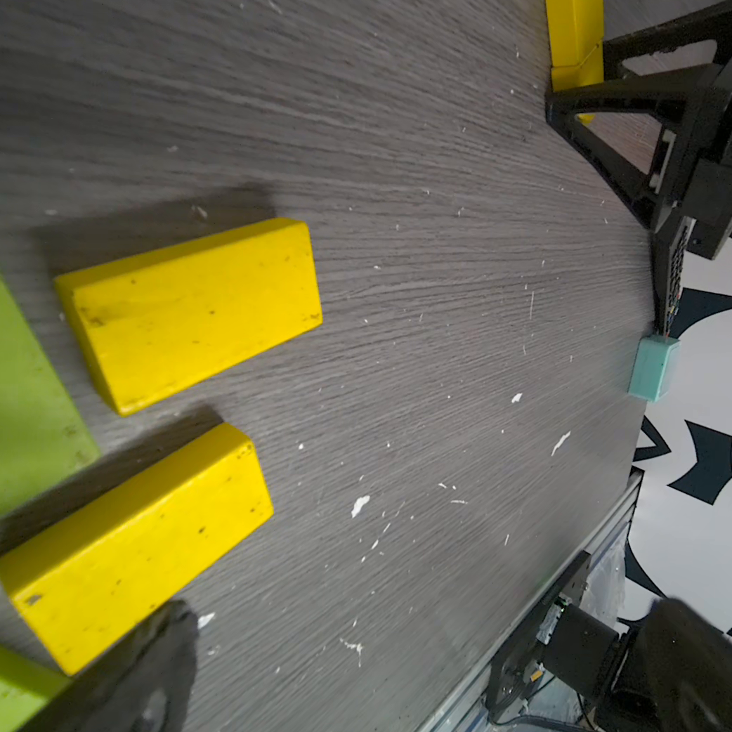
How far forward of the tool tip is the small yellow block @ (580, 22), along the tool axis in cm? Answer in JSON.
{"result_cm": 20.1}
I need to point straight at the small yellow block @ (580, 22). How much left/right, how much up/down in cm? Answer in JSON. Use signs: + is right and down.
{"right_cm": 7.8, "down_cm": -12.1}
